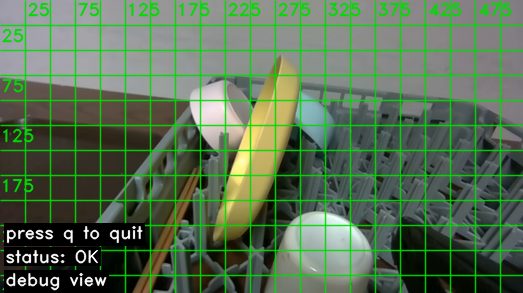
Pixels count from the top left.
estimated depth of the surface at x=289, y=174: 0.385 meters.
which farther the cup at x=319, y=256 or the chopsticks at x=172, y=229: The chopsticks.
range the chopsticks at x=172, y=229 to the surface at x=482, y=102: 0.657 meters.
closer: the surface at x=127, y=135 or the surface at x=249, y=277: The surface at x=249, y=277.
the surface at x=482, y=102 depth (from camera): 0.557 meters.
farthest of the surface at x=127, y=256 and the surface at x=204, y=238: The surface at x=204, y=238.
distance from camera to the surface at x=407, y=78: 0.551 meters.
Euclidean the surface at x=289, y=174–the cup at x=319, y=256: 0.224 meters.
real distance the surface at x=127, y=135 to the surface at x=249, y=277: 0.365 meters.
